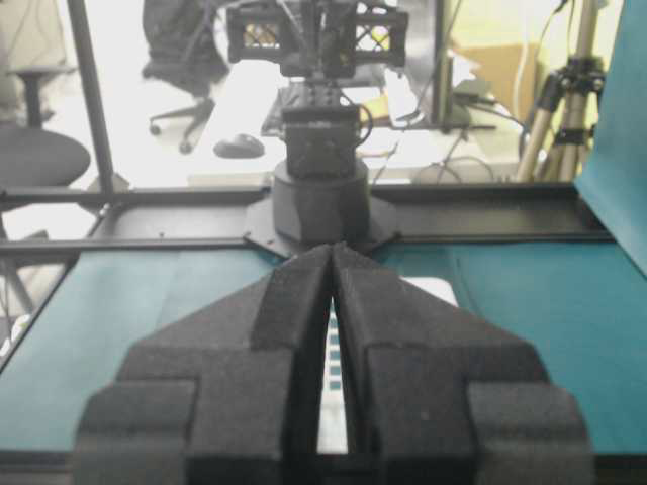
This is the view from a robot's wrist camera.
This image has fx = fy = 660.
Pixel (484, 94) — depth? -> I'd estimate 145.2 centimetres.
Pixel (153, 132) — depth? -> I'd estimate 335.2 centimetres.
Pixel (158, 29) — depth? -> I'd estimate 311.0 centimetres.
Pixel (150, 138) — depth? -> I'd estimate 329.6 centimetres.
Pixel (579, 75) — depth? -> I'd estimate 103.3 centimetres.
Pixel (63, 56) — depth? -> I'd estimate 394.4 centimetres.
